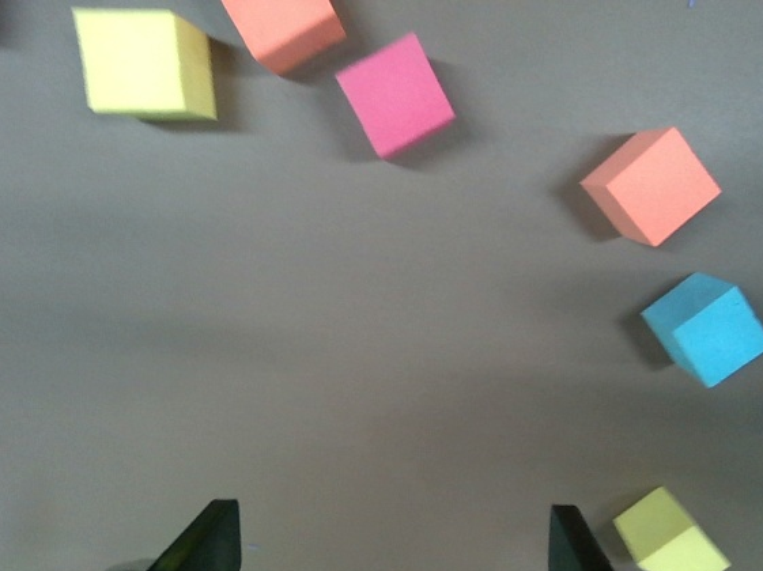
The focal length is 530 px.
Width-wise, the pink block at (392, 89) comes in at 5.9 centimeters.
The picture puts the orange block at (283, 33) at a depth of 34.3 centimeters.
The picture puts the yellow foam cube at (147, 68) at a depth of 34.7 centimeters.
